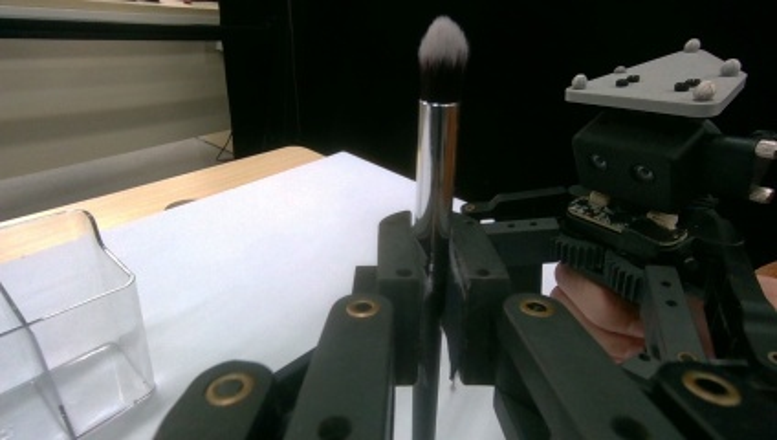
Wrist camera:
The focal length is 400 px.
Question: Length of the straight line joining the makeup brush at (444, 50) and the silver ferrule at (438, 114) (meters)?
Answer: 0.012 meters.

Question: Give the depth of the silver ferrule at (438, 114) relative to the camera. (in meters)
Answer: 0.078 meters.

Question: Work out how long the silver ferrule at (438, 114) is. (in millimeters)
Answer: 31 millimeters.

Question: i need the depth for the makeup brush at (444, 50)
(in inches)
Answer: 2.9 inches.

